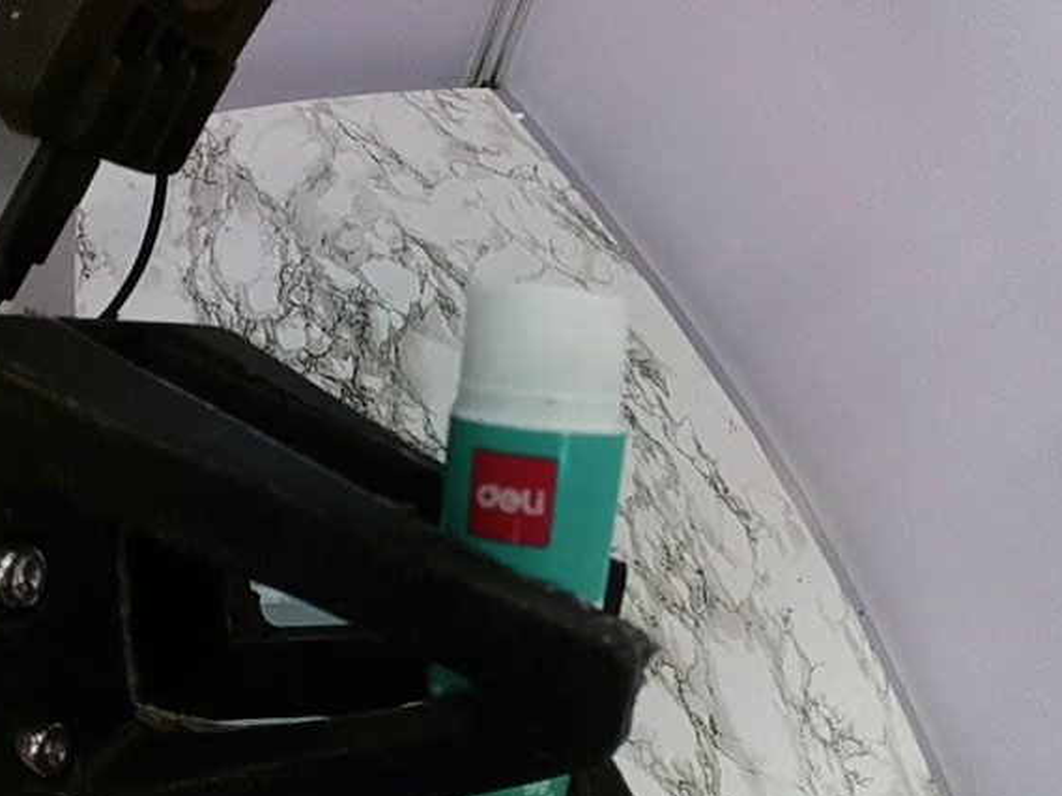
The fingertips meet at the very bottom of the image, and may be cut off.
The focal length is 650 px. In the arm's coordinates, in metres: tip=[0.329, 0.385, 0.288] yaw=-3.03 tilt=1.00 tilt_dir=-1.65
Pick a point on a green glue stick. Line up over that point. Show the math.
Green glue stick: at (533, 466)
Going straight down, the gripper lands at: (473, 770)
Offset right in the picture ≈ -0.009 m, after correcting for the viewing angle (in raw pixels, the point is right of the landing spot)
Offset up in the picture ≈ 0.027 m
Picture right, in the arm's axes = (cos(yaw), sin(yaw)) = (cos(-3.03), sin(-3.03)) = (-0.994, -0.111)
Picture up, in the arm's axes = (-sin(yaw), cos(yaw)) = (0.111, -0.994)
Move = offset right · picture right + offset up · picture up = -0.009 · (-0.994, -0.111) + 0.027 · (0.111, -0.994) = (0.012, -0.026) m
New position = tip + move = (0.329, 0.385) + (0.012, -0.026) = (0.341, 0.359) m
Length of the move = √(0.012² + (-0.026)²) = 0.029 m
Lined up already (within 0.02 m)? 0.029 ≥ 0.02, so no
